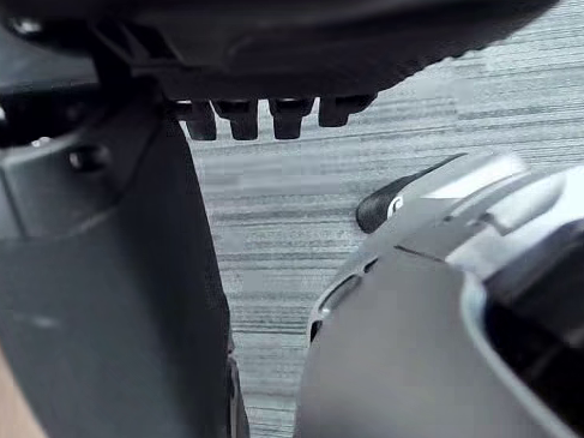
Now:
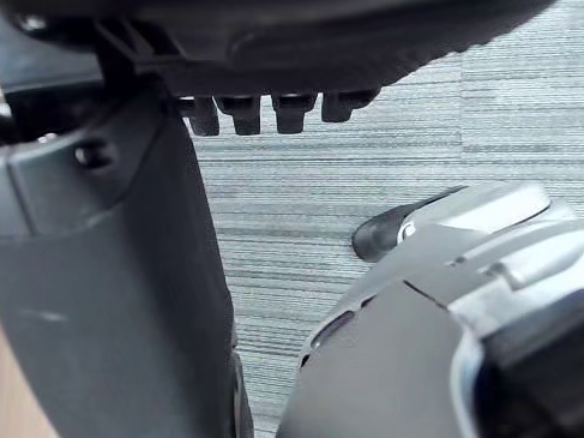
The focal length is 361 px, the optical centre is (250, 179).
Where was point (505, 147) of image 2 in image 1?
[500, 111]
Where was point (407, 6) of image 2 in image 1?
on the gripper
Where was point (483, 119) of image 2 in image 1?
[476, 86]
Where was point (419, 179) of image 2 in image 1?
[417, 150]
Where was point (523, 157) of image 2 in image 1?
[518, 120]
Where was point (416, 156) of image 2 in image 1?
[412, 128]
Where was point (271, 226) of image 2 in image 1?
[275, 207]
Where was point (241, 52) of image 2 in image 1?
on the gripper
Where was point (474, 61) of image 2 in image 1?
hidden
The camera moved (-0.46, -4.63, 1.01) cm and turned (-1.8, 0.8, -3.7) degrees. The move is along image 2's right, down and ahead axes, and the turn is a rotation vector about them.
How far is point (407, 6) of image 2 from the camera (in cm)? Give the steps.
Match in image 1: it moves with the camera, so can't triangulate
Estimated depth ≈ 5.2 cm
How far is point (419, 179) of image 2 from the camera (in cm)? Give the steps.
Match in image 1: (417, 150)
Lens distortion: small
Without the rotation = (417, 150) rotated by (1.8, -0.8, 3.7) degrees = (413, 149)
Parallax in y = 149 - 179 = -30 px
Pixels from centre = 149 - 179 = -30 px
Depth = (focal length · move down - pixels from centre · move ahead) / parallax = (361 · (-4.63) - (-30) · 1.01) / (-30) = (-1671.43 - (-30.3)) / (-30) = -1641.13 / (-30) = 54.7 cm
